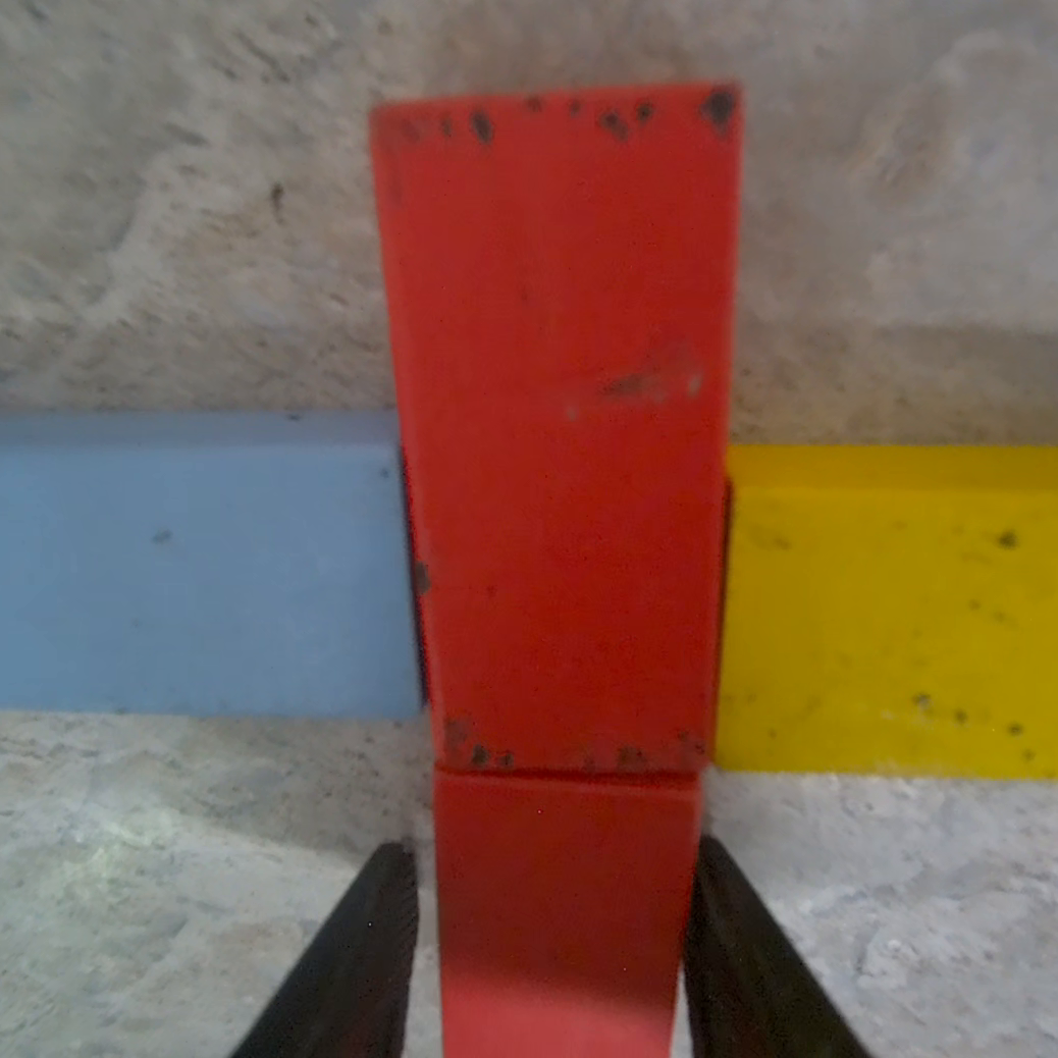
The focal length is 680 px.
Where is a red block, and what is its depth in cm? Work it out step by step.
Position in the image: (562, 856)
Endpoints: (439, 914), (687, 914)
Size in the image = 687 - 439 = 248 px
True size ≈ 2.8 cm
Depth = focal length * true size / size in the image = 680 * 2.8 / 248 = 7.7 cm
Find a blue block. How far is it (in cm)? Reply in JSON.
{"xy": [134, 563], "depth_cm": 6.7}
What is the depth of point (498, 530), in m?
0.063
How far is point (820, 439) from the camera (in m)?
0.073
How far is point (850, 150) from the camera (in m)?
0.062
